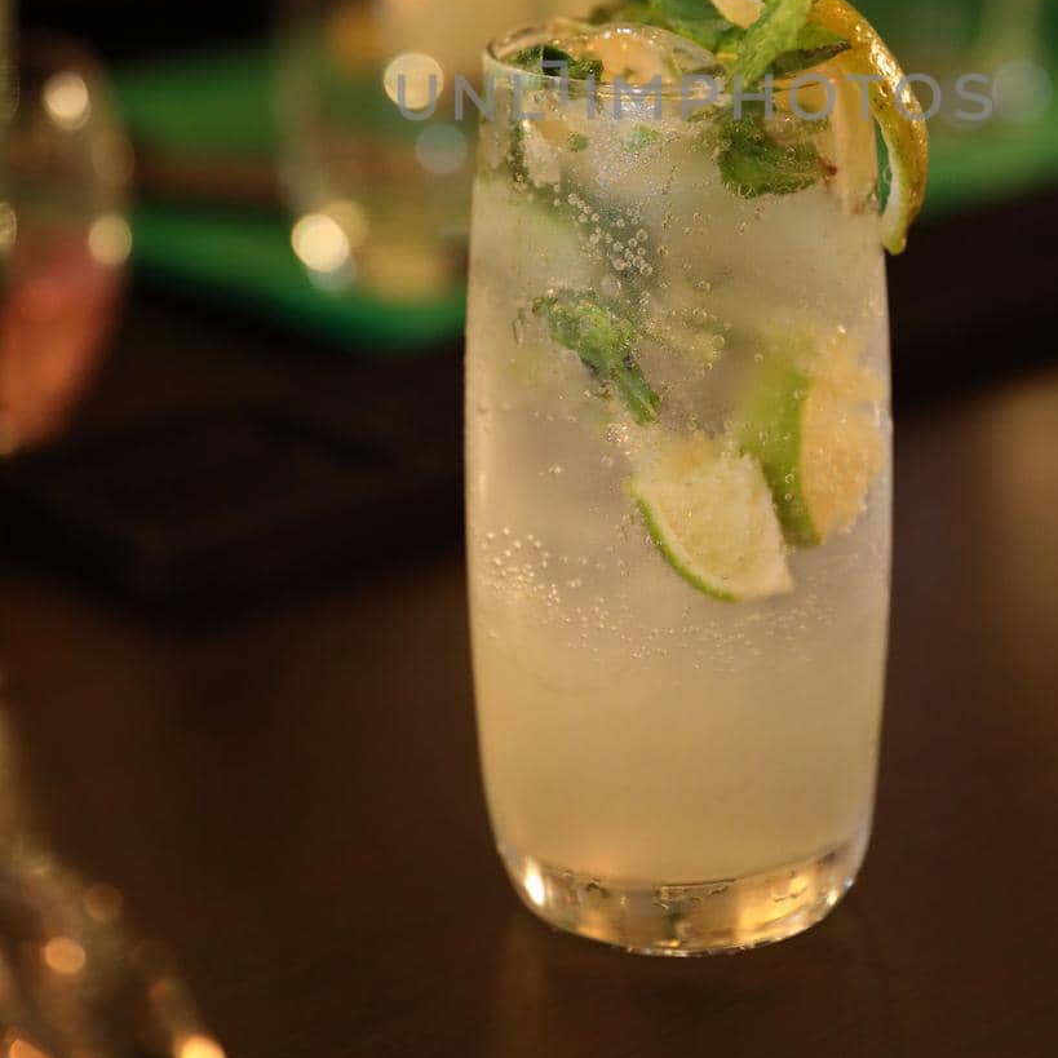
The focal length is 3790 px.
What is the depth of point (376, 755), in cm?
64.6
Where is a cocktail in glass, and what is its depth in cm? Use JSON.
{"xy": [674, 483], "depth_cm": 56.4}
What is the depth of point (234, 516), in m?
0.705
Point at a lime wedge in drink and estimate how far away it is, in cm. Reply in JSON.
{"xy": [851, 97], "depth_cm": 57.1}
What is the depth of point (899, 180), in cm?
57.5
